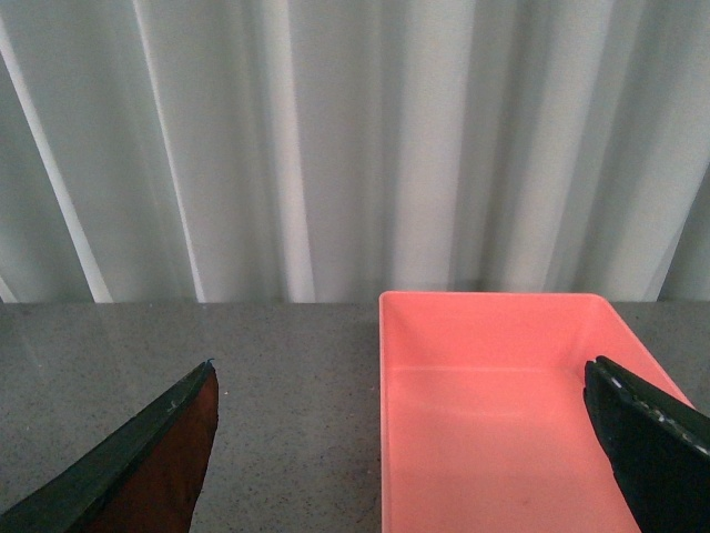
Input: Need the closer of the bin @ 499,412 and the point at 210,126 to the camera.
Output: The bin @ 499,412, I think.
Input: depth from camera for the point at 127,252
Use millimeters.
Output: About 655 millimeters.
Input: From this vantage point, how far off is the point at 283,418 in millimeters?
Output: The point at 283,418 sits about 475 millimeters away.
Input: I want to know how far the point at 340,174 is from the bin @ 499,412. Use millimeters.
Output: Somewhere around 349 millimeters.
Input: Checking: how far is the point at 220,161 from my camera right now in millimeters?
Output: Maybe 584 millimeters.
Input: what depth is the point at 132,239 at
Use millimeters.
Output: About 651 millimeters.
